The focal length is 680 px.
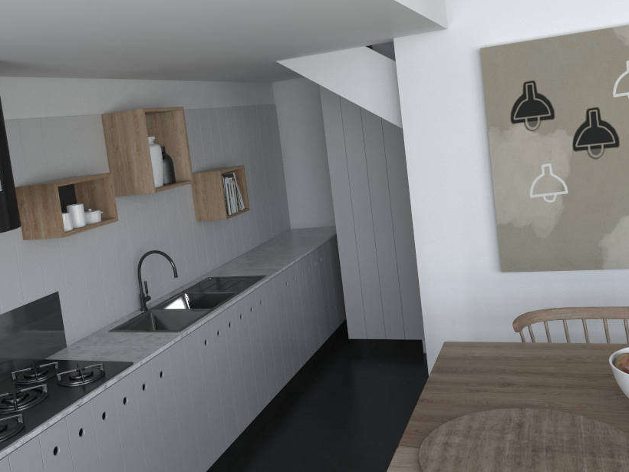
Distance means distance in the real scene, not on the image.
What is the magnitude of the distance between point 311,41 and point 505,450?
222 cm

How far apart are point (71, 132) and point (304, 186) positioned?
307cm

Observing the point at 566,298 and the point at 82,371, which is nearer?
the point at 82,371

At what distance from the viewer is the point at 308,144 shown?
6283 mm

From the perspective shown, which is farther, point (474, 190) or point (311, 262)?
point (311, 262)

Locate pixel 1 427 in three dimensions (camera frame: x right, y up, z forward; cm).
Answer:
(-115, -71, 247)

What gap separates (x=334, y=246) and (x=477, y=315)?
2.09 m

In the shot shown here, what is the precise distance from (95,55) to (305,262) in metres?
2.73

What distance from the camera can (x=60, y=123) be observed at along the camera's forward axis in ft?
11.4

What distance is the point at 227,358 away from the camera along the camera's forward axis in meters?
3.95

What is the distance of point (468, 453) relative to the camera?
2000 millimetres

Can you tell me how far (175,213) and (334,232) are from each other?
1837mm

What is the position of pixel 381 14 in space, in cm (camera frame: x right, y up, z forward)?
(28, 92, 279)

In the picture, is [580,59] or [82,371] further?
[580,59]

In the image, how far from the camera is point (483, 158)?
3790 millimetres

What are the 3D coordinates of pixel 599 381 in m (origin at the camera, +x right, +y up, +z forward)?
(0.97, -0.49, 2.43)

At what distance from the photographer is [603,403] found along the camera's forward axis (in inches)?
89.4

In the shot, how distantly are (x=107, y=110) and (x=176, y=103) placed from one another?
2.66ft

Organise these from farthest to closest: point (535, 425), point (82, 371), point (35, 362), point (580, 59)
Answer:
point (580, 59) → point (35, 362) → point (82, 371) → point (535, 425)

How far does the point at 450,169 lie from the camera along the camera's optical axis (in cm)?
386

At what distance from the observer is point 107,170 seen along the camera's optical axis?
385 cm

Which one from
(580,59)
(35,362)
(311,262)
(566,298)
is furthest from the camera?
(311,262)

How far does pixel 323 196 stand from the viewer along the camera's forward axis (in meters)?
6.34
